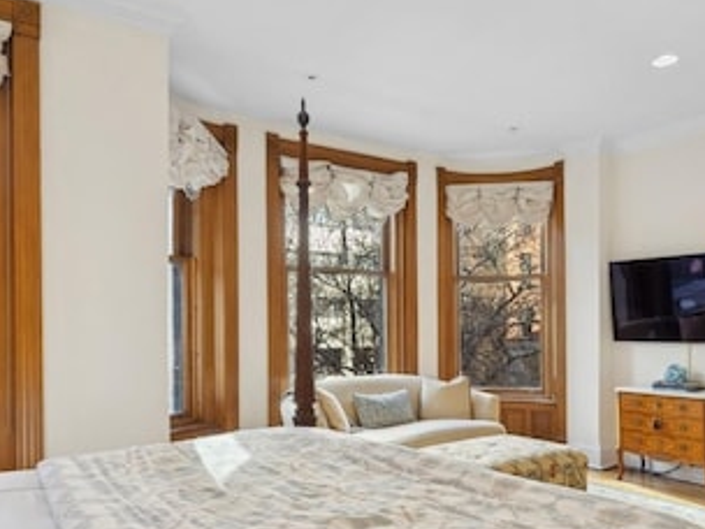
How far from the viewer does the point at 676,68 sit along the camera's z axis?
3731 millimetres

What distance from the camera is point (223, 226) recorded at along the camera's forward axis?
4.54 meters

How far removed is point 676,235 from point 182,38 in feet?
12.5

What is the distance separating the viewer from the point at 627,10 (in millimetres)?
3047

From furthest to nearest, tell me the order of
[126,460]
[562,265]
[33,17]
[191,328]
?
1. [562,265]
2. [191,328]
3. [33,17]
4. [126,460]

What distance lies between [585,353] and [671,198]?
1.43m

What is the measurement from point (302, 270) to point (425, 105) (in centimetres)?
191

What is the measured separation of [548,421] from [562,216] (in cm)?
179

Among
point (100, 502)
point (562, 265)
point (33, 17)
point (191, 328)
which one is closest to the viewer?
point (100, 502)

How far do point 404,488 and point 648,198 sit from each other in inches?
169

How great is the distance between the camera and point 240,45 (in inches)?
141

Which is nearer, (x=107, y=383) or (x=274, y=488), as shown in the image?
(x=274, y=488)

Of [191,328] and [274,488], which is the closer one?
[274,488]

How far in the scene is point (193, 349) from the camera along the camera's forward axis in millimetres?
4503

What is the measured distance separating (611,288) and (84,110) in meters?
4.03

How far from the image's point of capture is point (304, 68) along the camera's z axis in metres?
3.86

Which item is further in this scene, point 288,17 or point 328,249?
point 328,249

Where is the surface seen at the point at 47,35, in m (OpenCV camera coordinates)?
(-1.39, -1.04, 3.08)

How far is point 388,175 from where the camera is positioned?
541 cm

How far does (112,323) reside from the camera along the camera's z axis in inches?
123

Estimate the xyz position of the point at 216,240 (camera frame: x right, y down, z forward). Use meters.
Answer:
(-0.94, -0.15, 4.53)

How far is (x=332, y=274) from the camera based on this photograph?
5.20 m

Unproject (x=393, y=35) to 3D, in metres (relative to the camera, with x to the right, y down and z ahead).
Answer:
(0.24, -1.21, 3.43)
